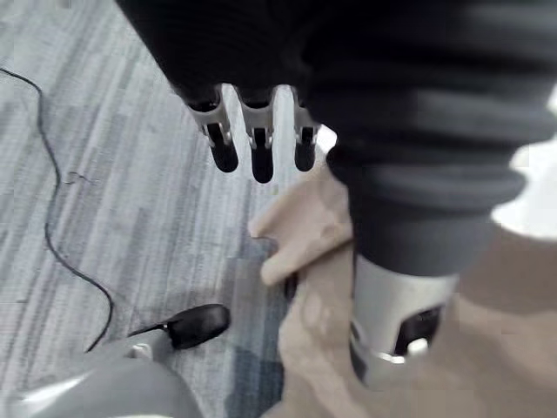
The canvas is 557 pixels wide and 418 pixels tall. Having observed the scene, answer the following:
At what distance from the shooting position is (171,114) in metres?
0.68

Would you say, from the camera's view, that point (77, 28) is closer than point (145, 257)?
No

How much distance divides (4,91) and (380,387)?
883 mm

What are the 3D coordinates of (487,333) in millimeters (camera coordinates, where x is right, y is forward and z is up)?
(104, 135, -60)

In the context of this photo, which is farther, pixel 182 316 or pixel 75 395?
pixel 182 316

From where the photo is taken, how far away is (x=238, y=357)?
54.0 centimetres

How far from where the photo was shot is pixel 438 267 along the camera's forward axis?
68 mm

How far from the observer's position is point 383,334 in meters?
0.08

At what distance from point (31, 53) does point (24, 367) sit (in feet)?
2.30

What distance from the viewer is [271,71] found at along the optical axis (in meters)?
0.07

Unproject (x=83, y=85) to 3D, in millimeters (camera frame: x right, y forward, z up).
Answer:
(-490, 639, 318)

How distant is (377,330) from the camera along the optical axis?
81mm

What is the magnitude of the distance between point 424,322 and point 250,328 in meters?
0.54

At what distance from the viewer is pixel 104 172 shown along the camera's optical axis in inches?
22.79

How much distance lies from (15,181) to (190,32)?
68.7 centimetres

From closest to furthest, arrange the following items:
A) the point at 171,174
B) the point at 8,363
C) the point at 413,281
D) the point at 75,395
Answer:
the point at 413,281, the point at 75,395, the point at 8,363, the point at 171,174

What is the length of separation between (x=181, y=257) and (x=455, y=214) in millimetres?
578

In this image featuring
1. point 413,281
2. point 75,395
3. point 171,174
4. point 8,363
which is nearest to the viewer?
point 413,281

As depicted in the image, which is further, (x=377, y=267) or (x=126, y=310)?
(x=126, y=310)

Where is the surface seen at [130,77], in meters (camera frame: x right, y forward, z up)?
(-0.403, 0.687, 0.361)

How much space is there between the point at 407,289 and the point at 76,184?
2.232 ft

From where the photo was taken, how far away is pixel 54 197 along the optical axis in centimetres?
53.3

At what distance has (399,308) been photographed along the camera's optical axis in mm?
75
